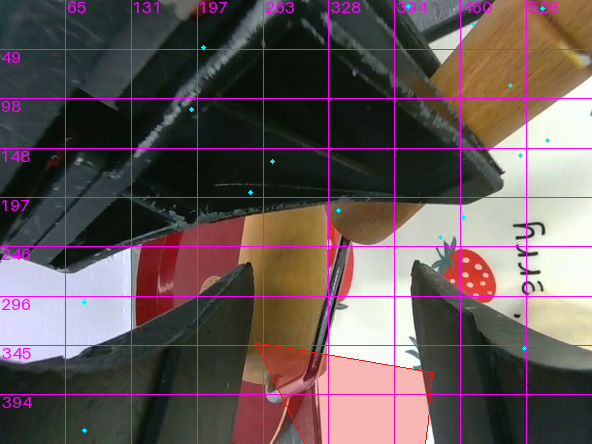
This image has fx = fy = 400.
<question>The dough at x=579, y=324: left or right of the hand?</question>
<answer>I'm going with right.</answer>
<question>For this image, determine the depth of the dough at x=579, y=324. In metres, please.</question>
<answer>About 0.179 m.</answer>
